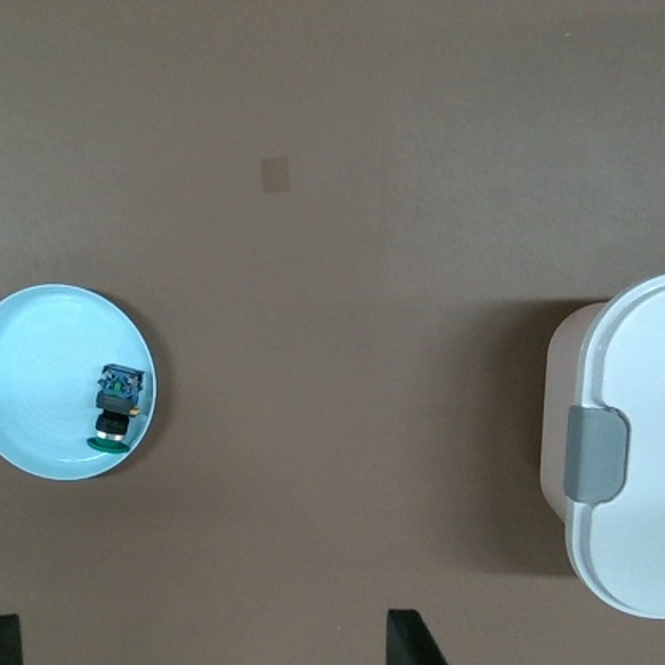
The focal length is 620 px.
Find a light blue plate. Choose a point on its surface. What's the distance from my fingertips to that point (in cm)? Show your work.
Where the fingertips would meet: at (208, 623), depth ≈ 16.4 cm
Light blue plate: at (42, 346), depth ≈ 58.7 cm
Forward = object depth − fingertip depth = 58.7 − 16.4 = 42.3 cm
Right of the fingertips ≈ -18.5 cm
Down from the fingertips ≈ -10.3 cm
Total distance = √(forward² + right² + down²) = √(42.3² + (-18.5)² + (-10.3)²) = 47.3 cm
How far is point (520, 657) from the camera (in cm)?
59.1
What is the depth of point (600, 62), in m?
0.507
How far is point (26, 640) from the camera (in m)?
0.638
